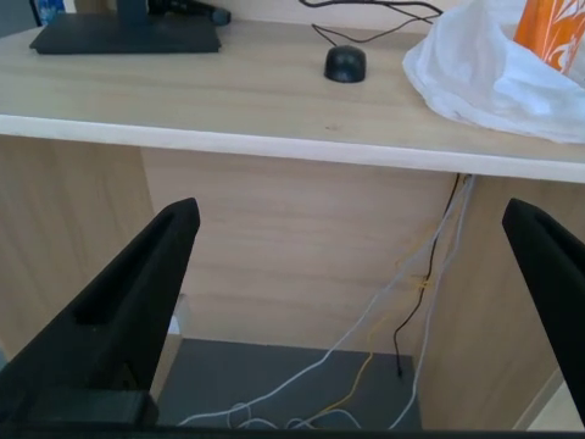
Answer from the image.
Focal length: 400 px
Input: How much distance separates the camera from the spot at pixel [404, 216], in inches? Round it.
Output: 35 in from the camera.
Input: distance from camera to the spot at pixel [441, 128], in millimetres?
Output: The camera is 373 mm from the spot at pixel [441, 128].
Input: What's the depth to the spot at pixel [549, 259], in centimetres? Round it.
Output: That's 10 cm.
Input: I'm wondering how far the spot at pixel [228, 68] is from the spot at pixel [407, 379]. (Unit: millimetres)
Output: Approximately 983 mm.
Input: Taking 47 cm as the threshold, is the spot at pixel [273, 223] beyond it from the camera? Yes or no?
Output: yes
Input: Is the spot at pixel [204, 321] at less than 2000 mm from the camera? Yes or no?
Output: yes
